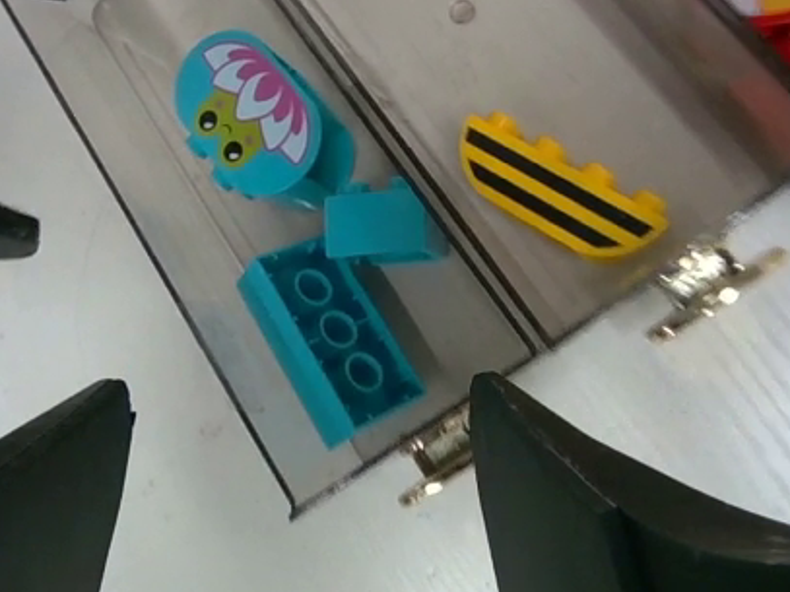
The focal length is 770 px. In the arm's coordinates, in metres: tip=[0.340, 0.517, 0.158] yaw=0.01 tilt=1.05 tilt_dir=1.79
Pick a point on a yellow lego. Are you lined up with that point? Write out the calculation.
Yellow lego: pixel (575, 204)
Going straight down, the gripper lands at: (424, 393)
Offset right in the image ≈ 0.050 m
Offset up in the image ≈ 0.051 m
Image right, in the arm's axes = (cos(yaw), sin(yaw)) = (cos(0.01), sin(0.01)) = (1.000, 0.010)
Image up, in the arm's axes = (-sin(yaw), cos(yaw)) = (-0.010, 1.000)
Move = offset right × image right + offset up × image up = 0.050 × (1.000, 0.010) + 0.051 × (-0.010, 1.000) = (0.049, 0.051) m
Target = tip + move = (0.340, 0.517) + (0.049, 0.051) = (0.389, 0.568) m
Distance to move = √(0.049² + 0.051²) = 0.071 m
Lined up (within 0.02 m)? 0.071 ≥ 0.02, so no
